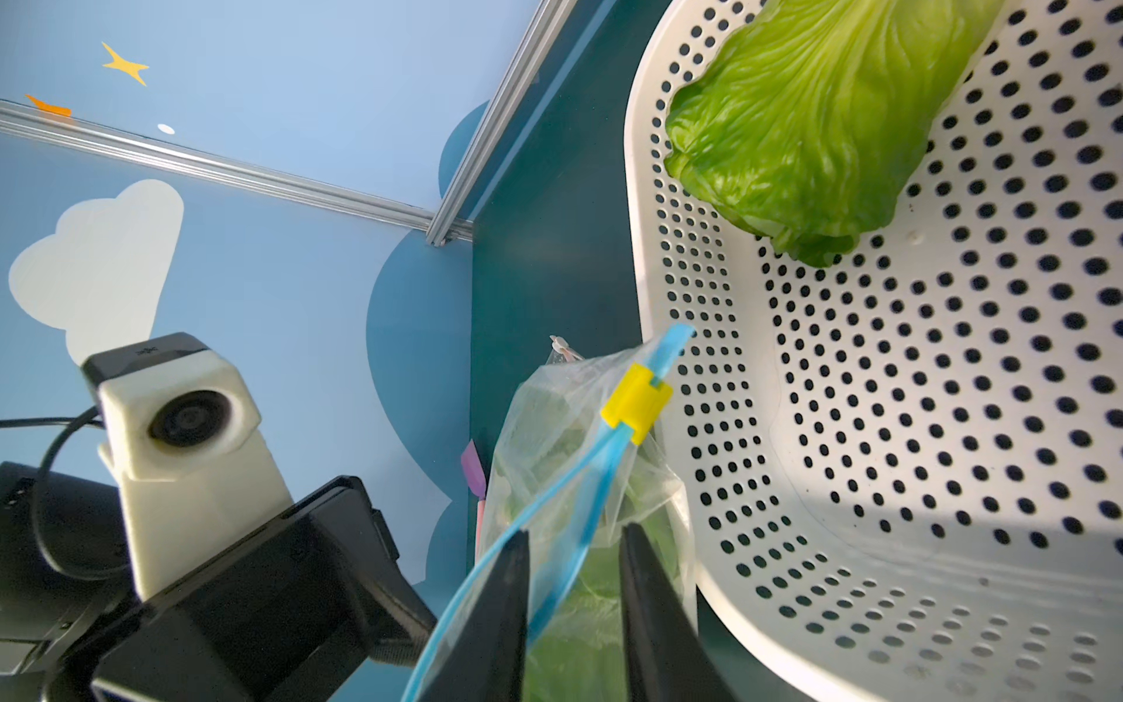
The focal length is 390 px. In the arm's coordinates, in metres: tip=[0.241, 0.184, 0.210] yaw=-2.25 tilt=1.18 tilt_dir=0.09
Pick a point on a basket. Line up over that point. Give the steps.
Basket: pixel (891, 427)
Spot straight below the gripper: (922, 504)
Error right in the picture ≈ -0.007 m
Error up in the picture ≈ 0.034 m
Picture right, in the arm's axes = (cos(yaw), sin(yaw)) = (cos(-2.25), sin(-2.25)) = (-0.628, -0.778)
Picture up, in the arm's axes = (-sin(yaw), cos(yaw)) = (0.778, -0.628)
Move = error right · picture right + error up · picture up = -0.007 · (-0.628, -0.778) + 0.034 · (0.778, -0.628) = (0.031, -0.016) m
Goal = tip + move = (0.241, 0.184) + (0.031, -0.016) = (0.272, 0.168) m
Length of the move = √(0.031² + (-0.016)²) = 0.035 m
Lined up to begin with (within 0.02 m)? 0.035 ≥ 0.02, so no
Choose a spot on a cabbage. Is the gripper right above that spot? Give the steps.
Cabbage: pixel (797, 130)
Spot straight below the gripper: (922, 504)
Error right in the picture ≈ 0.017 m (as if seen from straight overhead; perspective puts the point's pixel left of the landing spot)
Error up in the picture ≈ 0.146 m
Picture right, in the arm's axes = (cos(yaw), sin(yaw)) = (cos(-2.25), sin(-2.25)) = (-0.628, -0.778)
Picture up, in the arm's axes = (-sin(yaw), cos(yaw)) = (0.778, -0.628)
Move = error right · picture right + error up · picture up = 0.017 · (-0.628, -0.778) + 0.146 · (0.778, -0.628) = (0.103, -0.105) m
Goal = tip + move = (0.241, 0.184) + (0.103, -0.105) = (0.344, 0.079) m
Length of the move = √(0.103² + (-0.105)²) = 0.147 m
Lined up (within 0.02 m)? 0.147 ≥ 0.02, so no
